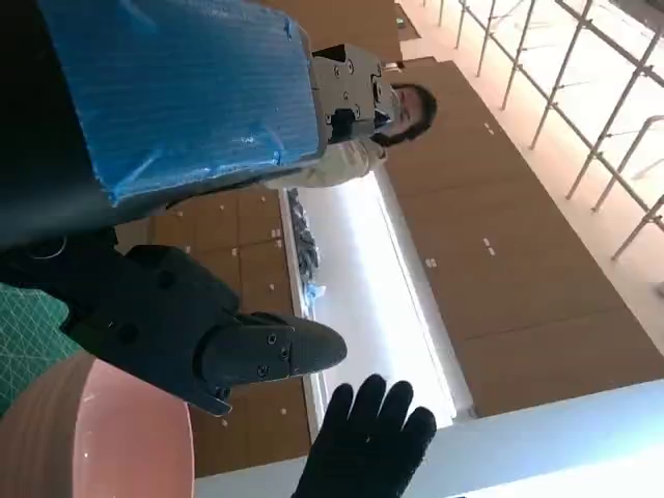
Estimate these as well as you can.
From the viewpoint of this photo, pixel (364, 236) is 8.3 feet away.
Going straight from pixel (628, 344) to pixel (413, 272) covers 3.4 feet.
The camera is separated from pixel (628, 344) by 6.0 feet.
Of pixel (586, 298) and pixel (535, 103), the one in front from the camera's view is pixel (586, 298).
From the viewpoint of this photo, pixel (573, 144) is 9.7 feet away.
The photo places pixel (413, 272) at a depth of 7.2 feet.
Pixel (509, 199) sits 7.8 feet from the camera.
